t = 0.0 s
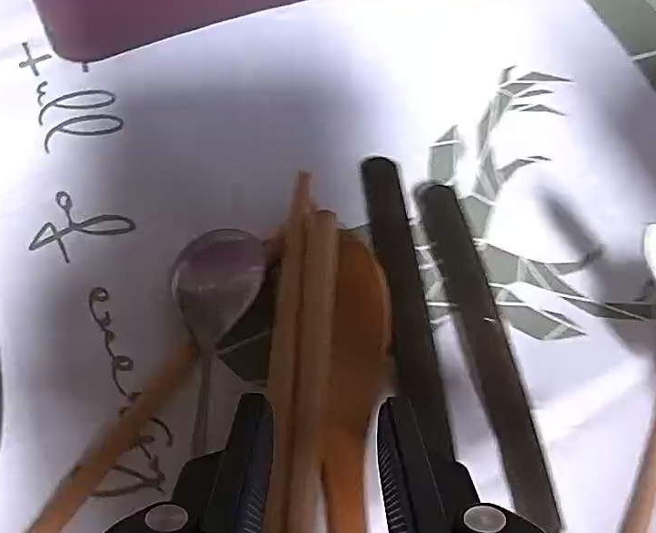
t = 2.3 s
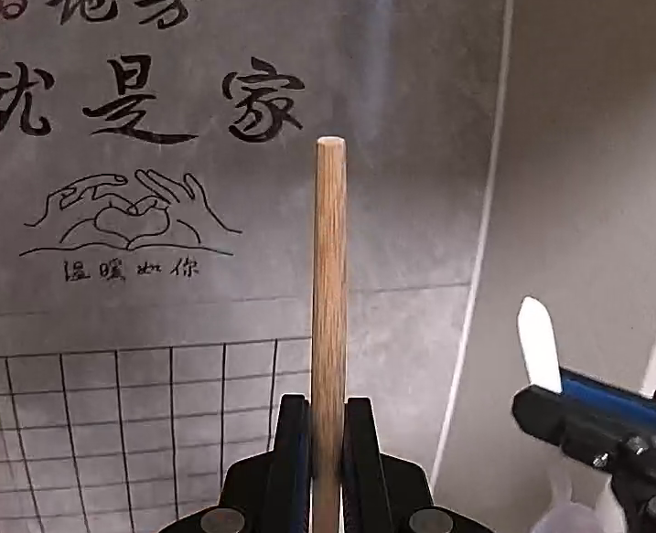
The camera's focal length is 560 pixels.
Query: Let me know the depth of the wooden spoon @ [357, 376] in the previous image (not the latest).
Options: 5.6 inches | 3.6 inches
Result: 5.6 inches
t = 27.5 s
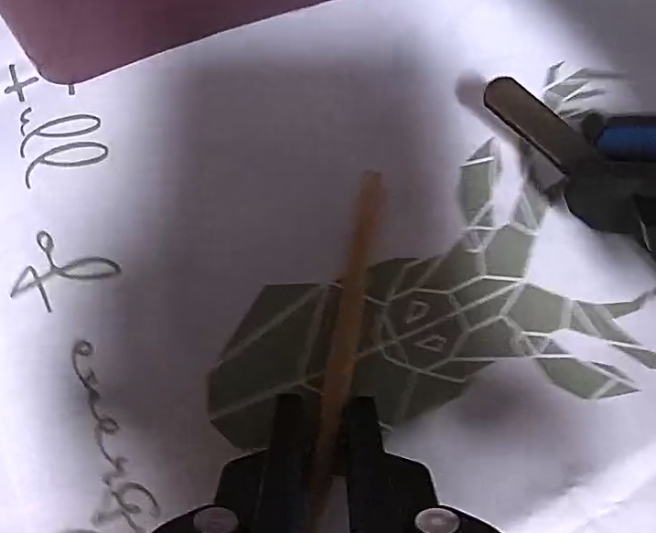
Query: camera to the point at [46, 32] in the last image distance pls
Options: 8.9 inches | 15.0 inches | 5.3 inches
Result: 5.3 inches
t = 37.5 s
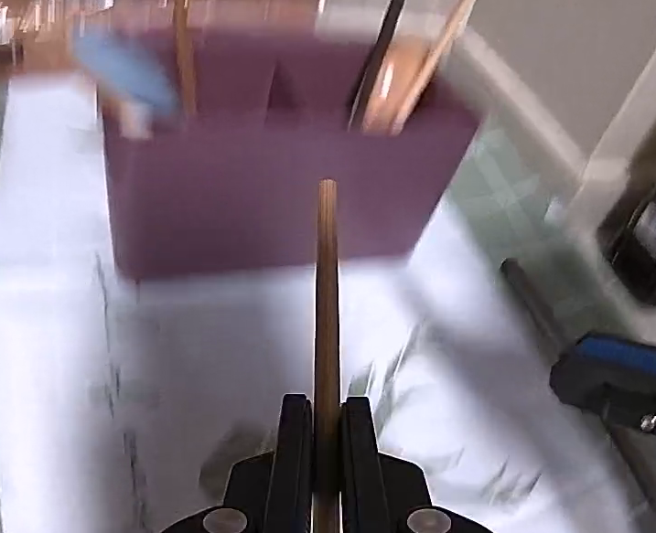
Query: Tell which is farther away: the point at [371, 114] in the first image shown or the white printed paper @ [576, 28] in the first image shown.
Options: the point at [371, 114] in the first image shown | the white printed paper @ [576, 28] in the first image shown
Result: the white printed paper @ [576, 28] in the first image shown
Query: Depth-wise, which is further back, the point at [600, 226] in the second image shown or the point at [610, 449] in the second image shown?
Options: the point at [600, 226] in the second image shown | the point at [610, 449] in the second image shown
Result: the point at [600, 226] in the second image shown
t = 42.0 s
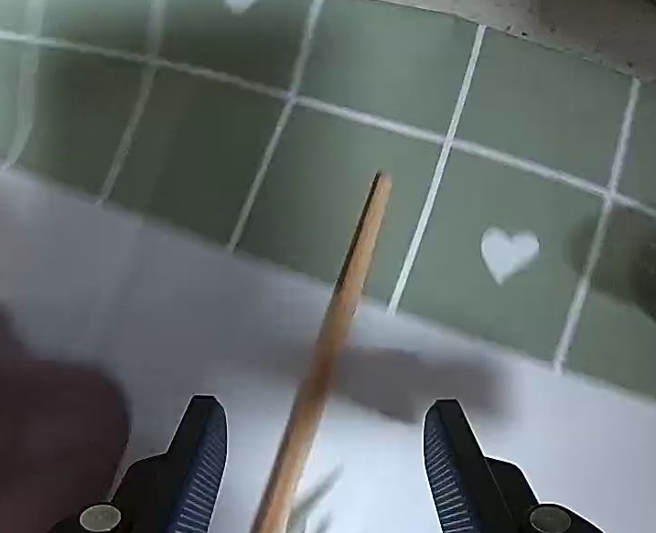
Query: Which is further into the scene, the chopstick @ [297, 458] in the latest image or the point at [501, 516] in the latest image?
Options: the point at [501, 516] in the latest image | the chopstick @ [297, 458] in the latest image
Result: the chopstick @ [297, 458] in the latest image
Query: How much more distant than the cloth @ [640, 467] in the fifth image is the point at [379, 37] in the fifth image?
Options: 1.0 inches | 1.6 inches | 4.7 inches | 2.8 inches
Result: 1.0 inches
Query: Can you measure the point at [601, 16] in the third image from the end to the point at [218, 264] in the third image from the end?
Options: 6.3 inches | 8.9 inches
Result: 6.3 inches
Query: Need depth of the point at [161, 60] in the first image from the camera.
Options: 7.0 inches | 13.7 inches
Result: 7.0 inches
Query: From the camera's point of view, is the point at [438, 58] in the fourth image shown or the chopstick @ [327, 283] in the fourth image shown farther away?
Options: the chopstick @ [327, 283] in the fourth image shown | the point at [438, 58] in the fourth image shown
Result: the point at [438, 58] in the fourth image shown
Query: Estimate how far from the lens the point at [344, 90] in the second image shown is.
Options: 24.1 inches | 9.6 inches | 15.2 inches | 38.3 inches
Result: 15.2 inches
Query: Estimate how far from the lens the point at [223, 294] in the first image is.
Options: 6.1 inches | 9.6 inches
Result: 6.1 inches
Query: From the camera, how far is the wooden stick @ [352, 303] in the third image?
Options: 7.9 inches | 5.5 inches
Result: 5.5 inches
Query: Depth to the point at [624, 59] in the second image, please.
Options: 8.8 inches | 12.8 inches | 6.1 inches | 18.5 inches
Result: 12.8 inches
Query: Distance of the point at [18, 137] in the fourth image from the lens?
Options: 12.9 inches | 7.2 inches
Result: 12.9 inches
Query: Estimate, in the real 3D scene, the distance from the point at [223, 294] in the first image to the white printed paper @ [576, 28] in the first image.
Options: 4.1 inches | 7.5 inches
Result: 7.5 inches
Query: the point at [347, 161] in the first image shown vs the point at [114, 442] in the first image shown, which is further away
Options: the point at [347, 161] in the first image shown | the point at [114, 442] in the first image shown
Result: the point at [347, 161] in the first image shown
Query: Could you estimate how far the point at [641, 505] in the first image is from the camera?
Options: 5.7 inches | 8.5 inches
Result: 5.7 inches
